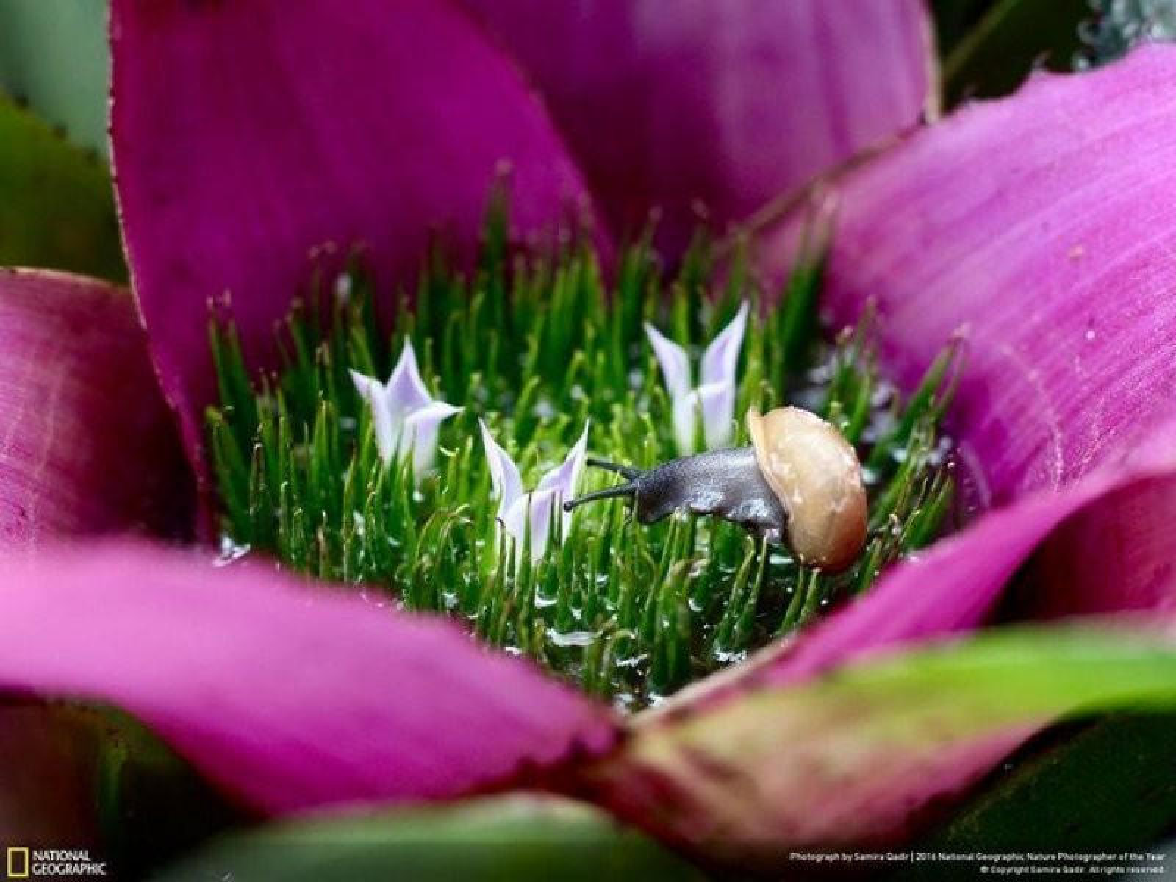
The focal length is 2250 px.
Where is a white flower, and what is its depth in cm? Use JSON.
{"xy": [709, 387], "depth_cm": 15.4}
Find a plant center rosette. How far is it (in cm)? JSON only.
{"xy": [525, 428], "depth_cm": 15.8}
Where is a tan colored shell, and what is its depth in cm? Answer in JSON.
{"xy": [812, 484], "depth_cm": 13.6}
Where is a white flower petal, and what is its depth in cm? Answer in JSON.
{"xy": [568, 475], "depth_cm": 14.2}
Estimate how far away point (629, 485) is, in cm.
14.3
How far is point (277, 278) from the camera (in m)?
0.16
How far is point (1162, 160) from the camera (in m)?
0.14
